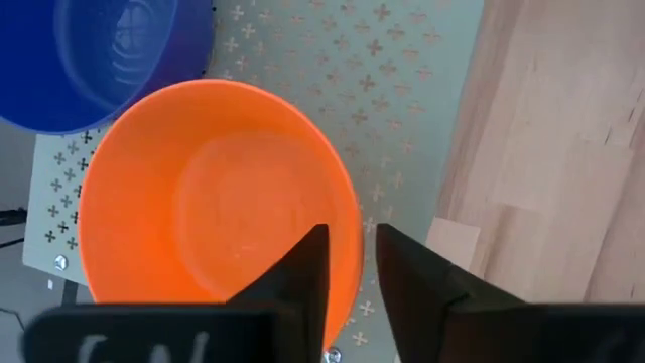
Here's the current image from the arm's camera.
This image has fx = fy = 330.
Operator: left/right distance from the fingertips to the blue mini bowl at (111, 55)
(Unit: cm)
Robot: Left 12.7 centimeters.
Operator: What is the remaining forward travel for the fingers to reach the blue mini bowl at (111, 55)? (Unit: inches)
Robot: About 3.7 inches.
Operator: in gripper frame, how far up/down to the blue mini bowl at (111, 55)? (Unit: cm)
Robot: Up 6.2 centimeters.
